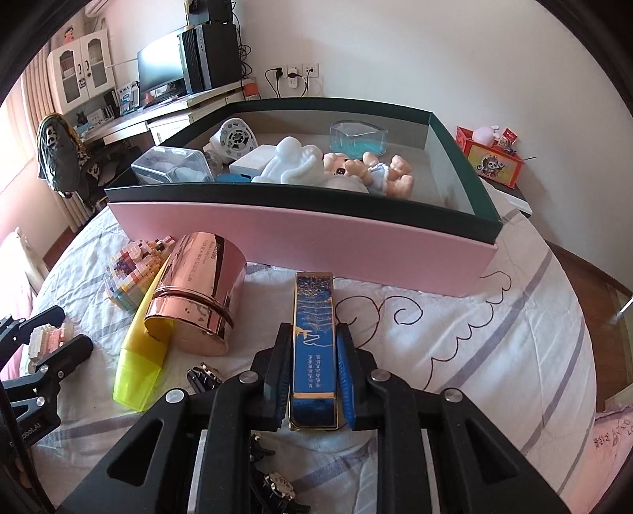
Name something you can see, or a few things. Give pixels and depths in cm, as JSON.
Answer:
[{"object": "pink storage box", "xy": [301, 241], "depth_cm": 13.2}, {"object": "round white gadget", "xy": [235, 138], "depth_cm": 22.7}, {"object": "doll", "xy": [372, 170], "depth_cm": 15.2}, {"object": "long blue-and-gold box", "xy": [315, 336], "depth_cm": 10.1}]

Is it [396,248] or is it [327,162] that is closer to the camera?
[396,248]

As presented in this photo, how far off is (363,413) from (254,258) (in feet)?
0.382

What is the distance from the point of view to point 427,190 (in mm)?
205

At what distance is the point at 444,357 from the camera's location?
109mm

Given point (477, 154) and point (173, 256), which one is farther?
point (477, 154)

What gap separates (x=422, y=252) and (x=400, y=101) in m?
1.217

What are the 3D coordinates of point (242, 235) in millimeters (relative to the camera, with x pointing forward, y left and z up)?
(140, 41, 21)

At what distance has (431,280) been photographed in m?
0.129

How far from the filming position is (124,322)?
127 mm

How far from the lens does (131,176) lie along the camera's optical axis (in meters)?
0.163

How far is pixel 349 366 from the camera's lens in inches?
3.20

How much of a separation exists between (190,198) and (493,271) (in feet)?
0.688

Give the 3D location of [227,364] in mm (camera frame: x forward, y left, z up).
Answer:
(114, 43, -48)

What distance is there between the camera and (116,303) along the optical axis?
12.4 cm

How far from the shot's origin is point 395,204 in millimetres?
102

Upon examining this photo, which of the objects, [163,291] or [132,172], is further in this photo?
[132,172]

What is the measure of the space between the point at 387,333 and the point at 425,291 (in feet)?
0.127
